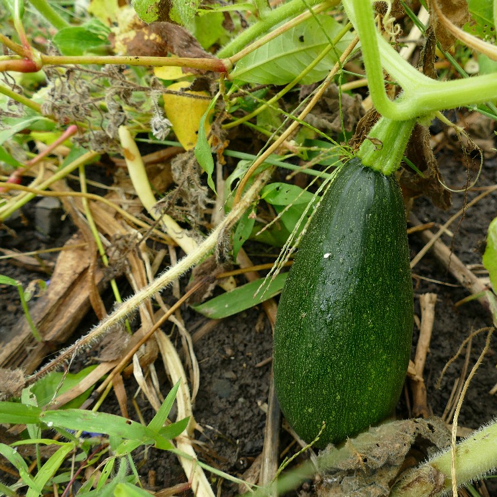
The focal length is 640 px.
Estimate depth: the spot at pixel (109, 183). Roughly 522 mm
Does the broad green leaf near (97, 423) fall at a range of less than 100 mm from the camera? Yes or no? No
What's the camera depth reading for the dark green squash? Roughly 356 mm
I need the actual distance from the hairy stem near (161, 279) to the dark green squash near (346, 311), not the on-screen one. Roughly 136 mm
Measure how far the broad green leaf near (97, 423) and the spot at pixel (483, 409) are from each other. Roughly 242 mm
Please report how much more distance separates the camera from the spot at pixel (46, 222) than from the spot at pixel (483, 409). Roughly 74 mm
